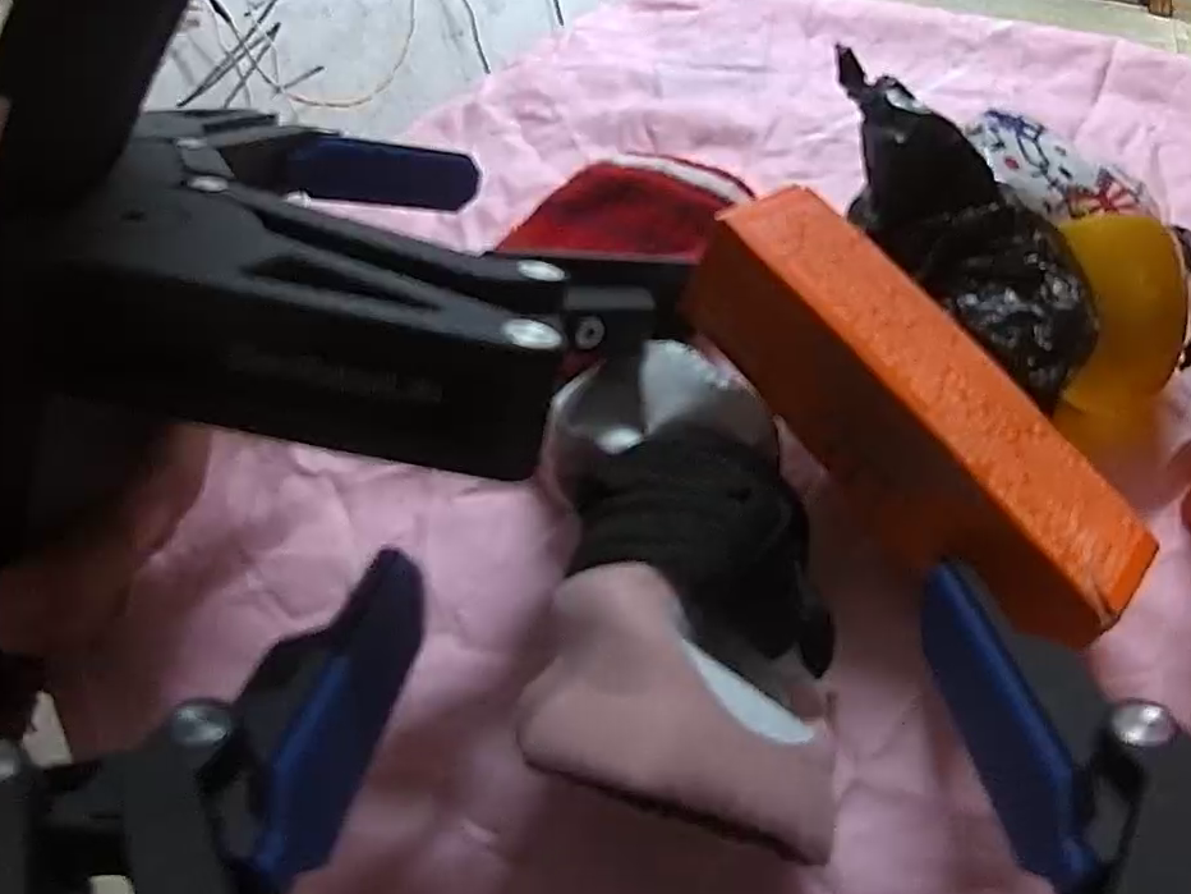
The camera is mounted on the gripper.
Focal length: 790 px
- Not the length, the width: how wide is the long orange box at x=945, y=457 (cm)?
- about 3.2 cm
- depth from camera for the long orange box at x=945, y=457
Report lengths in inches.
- about 4.3 in
